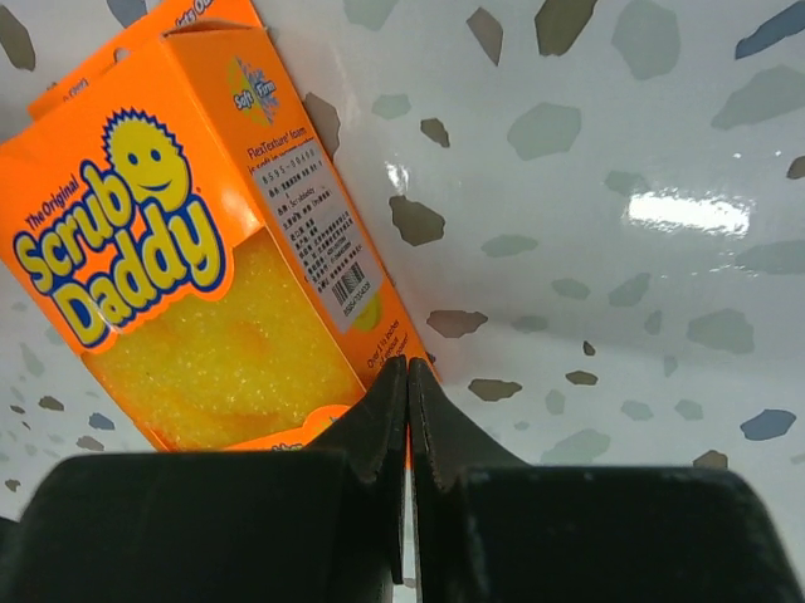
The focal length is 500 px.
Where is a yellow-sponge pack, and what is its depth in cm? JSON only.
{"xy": [183, 233], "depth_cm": 13.2}
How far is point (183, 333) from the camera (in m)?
0.152
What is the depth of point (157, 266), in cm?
14.0
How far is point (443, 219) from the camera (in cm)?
15.6
